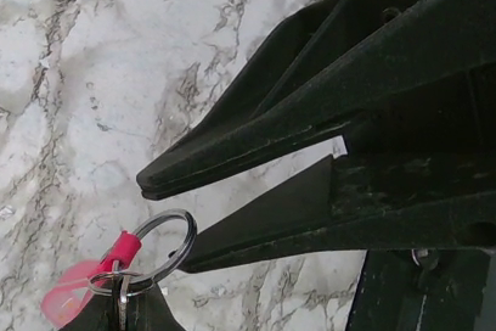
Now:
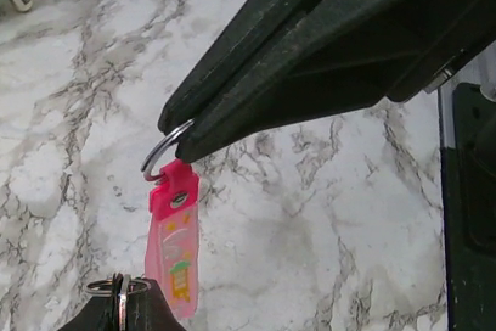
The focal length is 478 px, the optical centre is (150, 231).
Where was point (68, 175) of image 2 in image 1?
[44, 68]
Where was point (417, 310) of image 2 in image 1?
[331, 293]
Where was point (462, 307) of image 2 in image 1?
[365, 297]
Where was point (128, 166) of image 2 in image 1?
[110, 76]
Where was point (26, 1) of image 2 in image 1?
out of view
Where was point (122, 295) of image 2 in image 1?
on the gripper
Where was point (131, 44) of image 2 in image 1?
out of view
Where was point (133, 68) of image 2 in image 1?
out of view
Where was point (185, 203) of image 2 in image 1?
moved
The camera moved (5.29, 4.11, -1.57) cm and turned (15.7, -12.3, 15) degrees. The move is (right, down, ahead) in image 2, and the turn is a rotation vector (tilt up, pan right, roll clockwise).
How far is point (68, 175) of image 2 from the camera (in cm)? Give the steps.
In image 1: (44, 68)
Lens distortion: small
Without the rotation = (44, 68) rotated by (-15.7, 12.3, -15) degrees = (131, 224)
Shift in x = 131 − 68 = 63 px
Pixels from centre = 131 − 150 = -19 px
Depth = (focal length × move right − pixels from centre × move ahead) ÷ shift = (478 × 5.29 − (-19) × (-1.57)) ÷ 63 = (2528.62 − 29.83) ÷ 63 = 2498.79 ÷ 63 = 39.7 cm
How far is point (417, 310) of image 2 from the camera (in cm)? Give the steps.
In image 1: (331, 293)
Lens distortion: small
Without the rotation = (331, 293) rotated by (-15.7, 12.3, -15) degrees = (510, 375)
Shift in x = 510 − 417 = 93 px
Pixels from centre = 510 − 150 = 360 px
Depth = (focal length × move right − pixels from centre × move ahead) ÷ shift = (478 × 5.29 − 360 × (-1.57)) ÷ 93 = (2528.62 − (-565.2)) ÷ 93 = 3093.82 ÷ 93 = 33.3 cm
